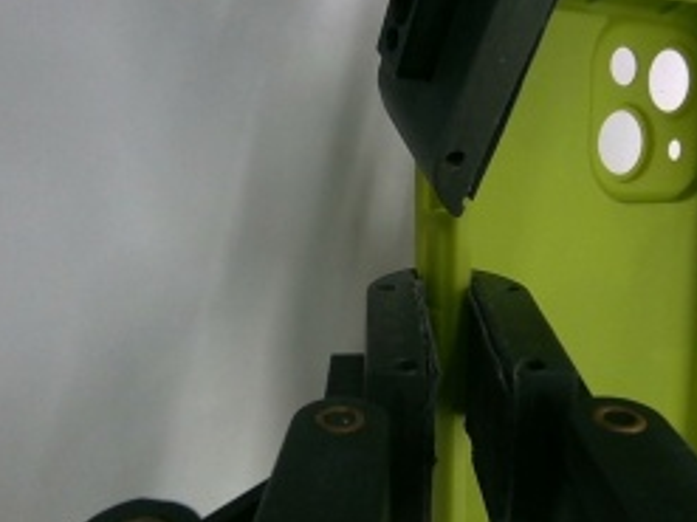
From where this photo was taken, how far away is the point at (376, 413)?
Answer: Its depth is about 6.7 cm.
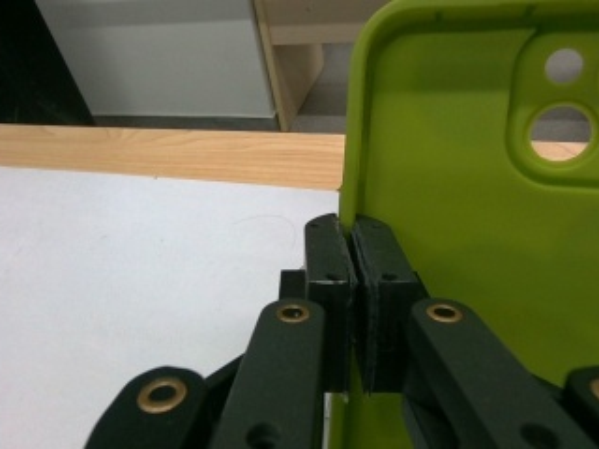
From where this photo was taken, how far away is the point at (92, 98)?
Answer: Its depth is about 159.2 cm.
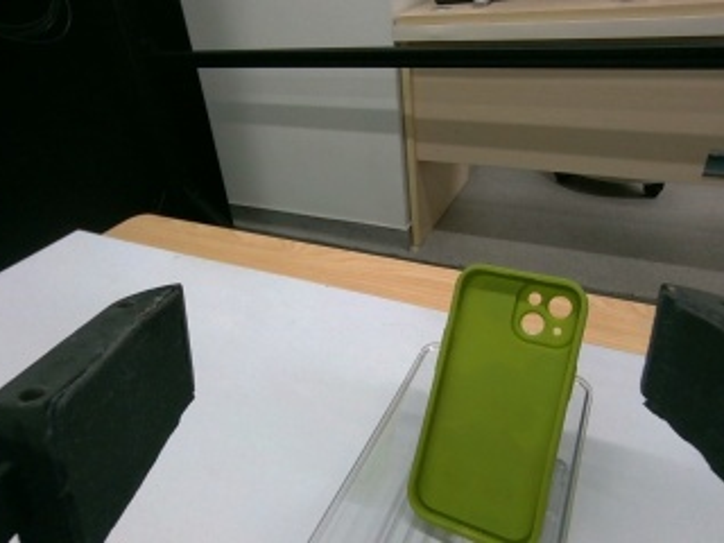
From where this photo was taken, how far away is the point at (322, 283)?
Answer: Its depth is about 53.9 cm.
